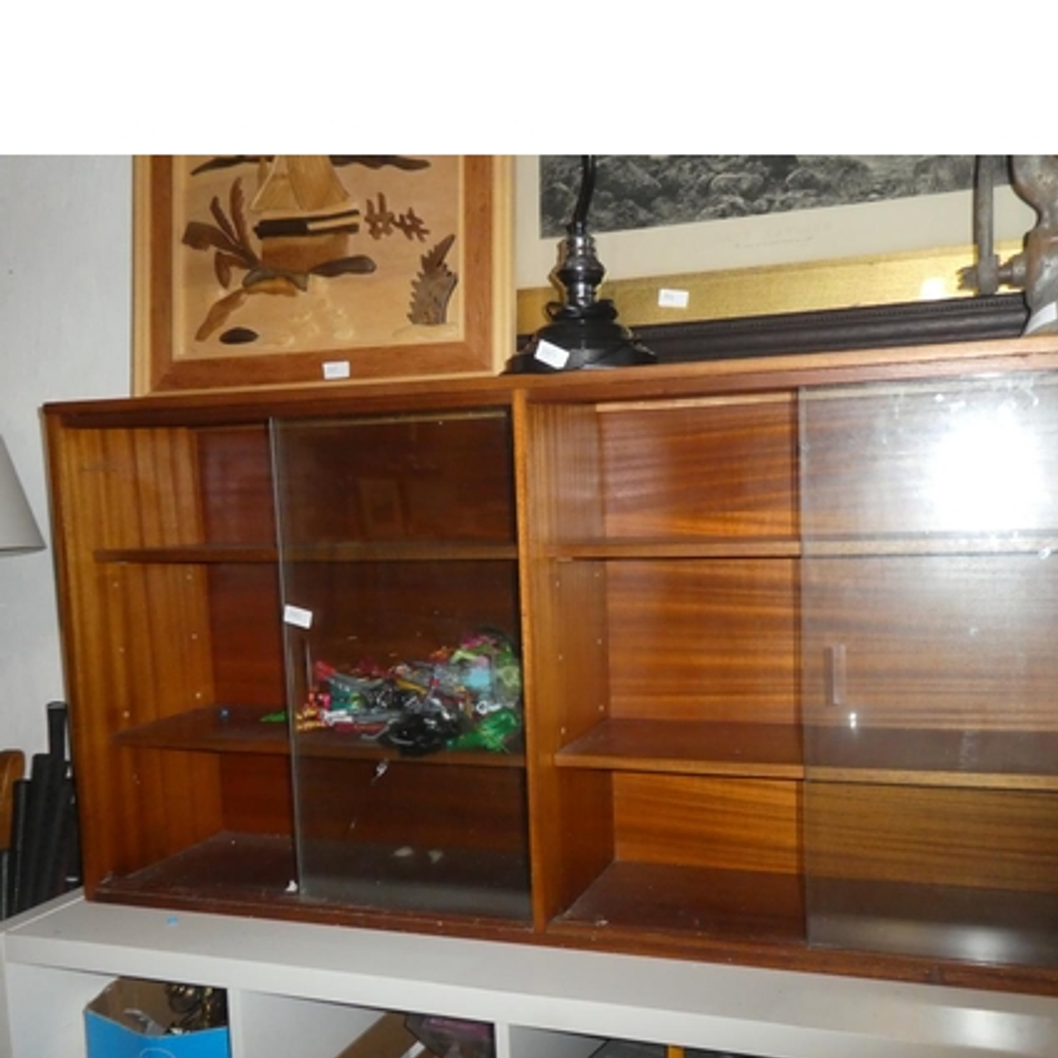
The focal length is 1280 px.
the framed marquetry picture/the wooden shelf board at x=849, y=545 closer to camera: wooden shelf board
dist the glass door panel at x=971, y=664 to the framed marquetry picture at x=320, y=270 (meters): 0.89
